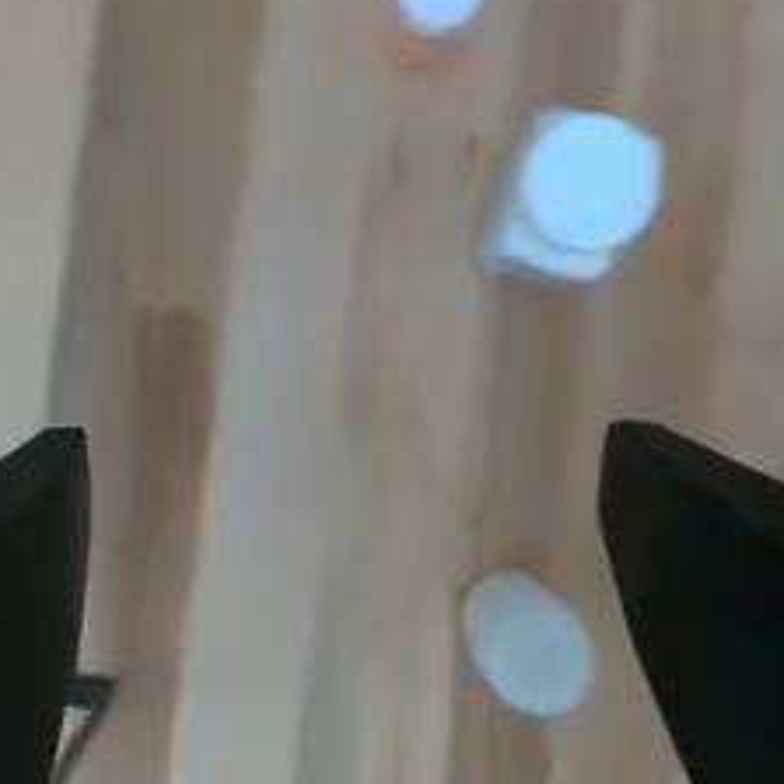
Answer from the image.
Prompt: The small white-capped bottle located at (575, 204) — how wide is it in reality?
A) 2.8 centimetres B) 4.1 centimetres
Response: B

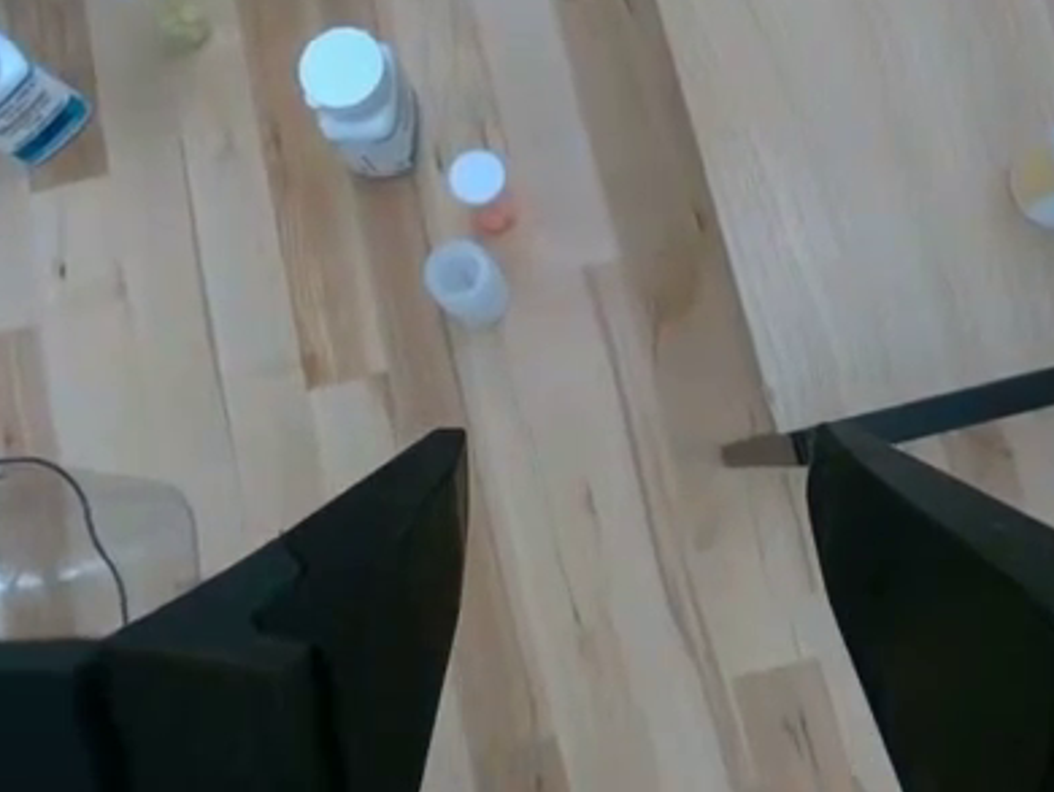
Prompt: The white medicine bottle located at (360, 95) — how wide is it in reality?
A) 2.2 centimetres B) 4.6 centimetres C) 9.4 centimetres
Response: B

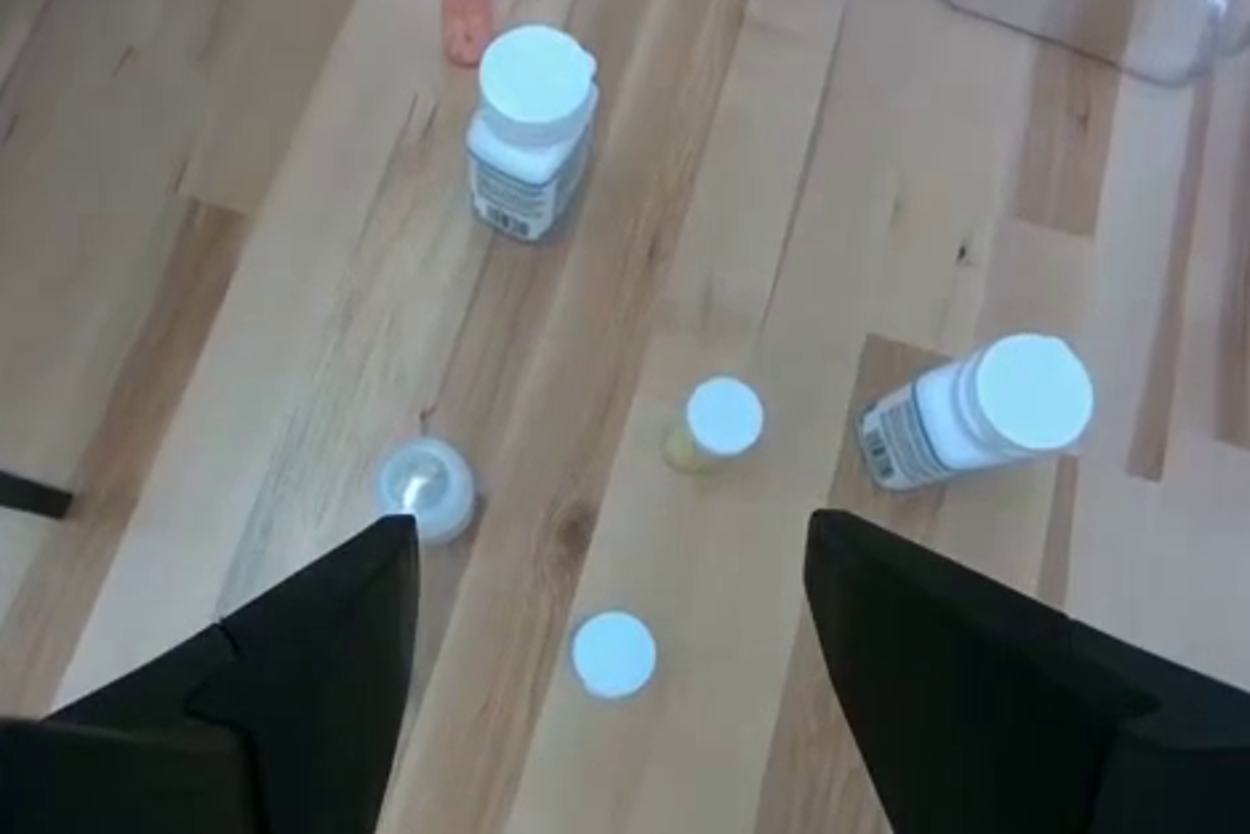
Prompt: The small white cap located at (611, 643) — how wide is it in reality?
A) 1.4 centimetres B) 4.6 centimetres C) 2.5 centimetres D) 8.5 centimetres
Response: C

